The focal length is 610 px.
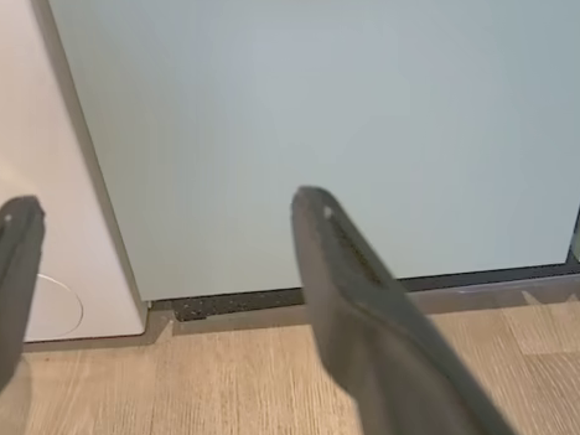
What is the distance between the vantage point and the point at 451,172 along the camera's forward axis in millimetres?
540

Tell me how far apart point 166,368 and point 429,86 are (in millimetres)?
392

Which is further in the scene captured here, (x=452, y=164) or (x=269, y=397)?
(x=269, y=397)

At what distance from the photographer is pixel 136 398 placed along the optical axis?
627 millimetres

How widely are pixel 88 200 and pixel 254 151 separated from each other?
0.154 meters

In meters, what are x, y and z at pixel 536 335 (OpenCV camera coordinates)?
(0.239, 0.114, 0.676)

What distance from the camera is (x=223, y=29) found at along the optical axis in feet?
1.395

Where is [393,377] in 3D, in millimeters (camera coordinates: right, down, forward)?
(12, 19, 81)

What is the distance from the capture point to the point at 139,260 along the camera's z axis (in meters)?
0.576

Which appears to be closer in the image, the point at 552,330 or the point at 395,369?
the point at 395,369

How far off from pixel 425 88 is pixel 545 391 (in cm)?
32.1

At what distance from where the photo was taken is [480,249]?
608 millimetres

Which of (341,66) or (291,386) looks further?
(291,386)

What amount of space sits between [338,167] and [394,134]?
0.053 m

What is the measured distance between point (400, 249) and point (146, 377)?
0.953 feet

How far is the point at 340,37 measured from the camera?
443 mm

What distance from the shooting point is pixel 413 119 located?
498 mm

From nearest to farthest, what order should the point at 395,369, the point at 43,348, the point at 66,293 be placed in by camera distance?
1. the point at 395,369
2. the point at 66,293
3. the point at 43,348

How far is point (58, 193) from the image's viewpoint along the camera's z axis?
0.511 metres

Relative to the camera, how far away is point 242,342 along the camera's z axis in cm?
67.6

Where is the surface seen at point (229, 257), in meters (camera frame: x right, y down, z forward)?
(-0.058, 0.038, 0.585)

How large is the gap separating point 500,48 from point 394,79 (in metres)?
0.077

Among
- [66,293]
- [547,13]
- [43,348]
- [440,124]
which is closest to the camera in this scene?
[547,13]
